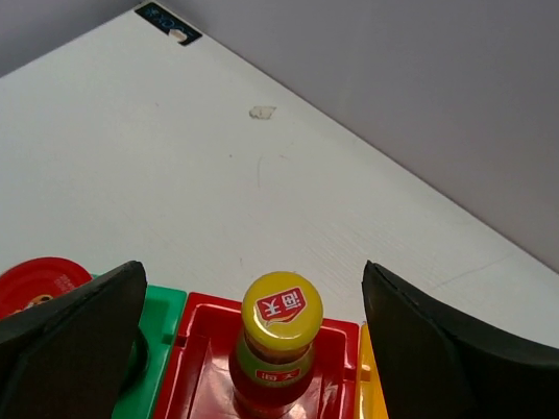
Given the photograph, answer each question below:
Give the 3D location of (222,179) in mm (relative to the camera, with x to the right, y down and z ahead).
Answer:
(-60, -31, 431)

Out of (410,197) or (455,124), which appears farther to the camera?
(410,197)

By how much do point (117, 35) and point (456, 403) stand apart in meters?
0.599

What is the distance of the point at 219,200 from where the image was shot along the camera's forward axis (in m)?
0.417

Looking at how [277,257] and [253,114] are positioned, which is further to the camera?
[253,114]

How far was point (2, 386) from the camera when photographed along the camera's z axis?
67 millimetres

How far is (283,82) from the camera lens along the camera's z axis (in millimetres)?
510

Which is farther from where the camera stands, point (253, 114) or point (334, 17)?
point (253, 114)

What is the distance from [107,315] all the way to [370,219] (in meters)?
0.332

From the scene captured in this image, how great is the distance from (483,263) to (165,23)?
0.501 m

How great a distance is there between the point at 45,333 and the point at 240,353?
131mm

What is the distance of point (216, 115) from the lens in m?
0.480

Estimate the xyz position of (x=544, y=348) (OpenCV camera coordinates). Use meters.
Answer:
(0.052, 0.027, 0.079)

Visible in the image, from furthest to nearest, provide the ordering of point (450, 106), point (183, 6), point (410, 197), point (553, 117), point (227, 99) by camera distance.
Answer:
point (183, 6), point (227, 99), point (410, 197), point (450, 106), point (553, 117)

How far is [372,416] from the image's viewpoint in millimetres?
245

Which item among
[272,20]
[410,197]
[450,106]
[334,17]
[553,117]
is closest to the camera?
[553,117]

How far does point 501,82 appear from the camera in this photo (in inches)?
12.87

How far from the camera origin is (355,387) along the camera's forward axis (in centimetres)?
25.3

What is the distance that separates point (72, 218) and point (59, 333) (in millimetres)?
347

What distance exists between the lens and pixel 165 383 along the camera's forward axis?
0.813 feet

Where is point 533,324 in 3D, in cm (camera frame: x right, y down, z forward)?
(22.8, 10.3, 36.4)

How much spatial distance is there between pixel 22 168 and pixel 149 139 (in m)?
0.135

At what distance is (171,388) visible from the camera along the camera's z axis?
0.246 metres
